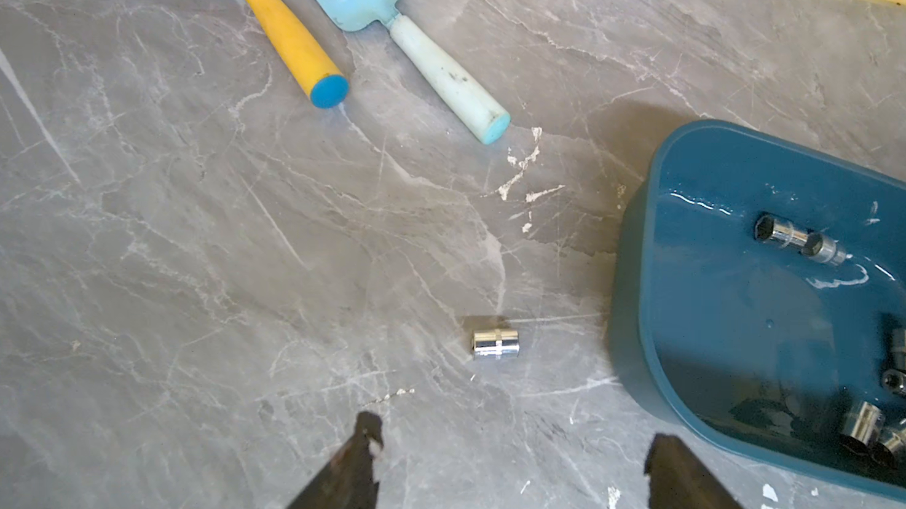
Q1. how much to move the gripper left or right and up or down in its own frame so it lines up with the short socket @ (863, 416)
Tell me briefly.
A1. Move 21.0 centimetres right and 11.6 centimetres down.

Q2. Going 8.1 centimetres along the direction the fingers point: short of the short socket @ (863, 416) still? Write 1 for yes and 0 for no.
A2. 1

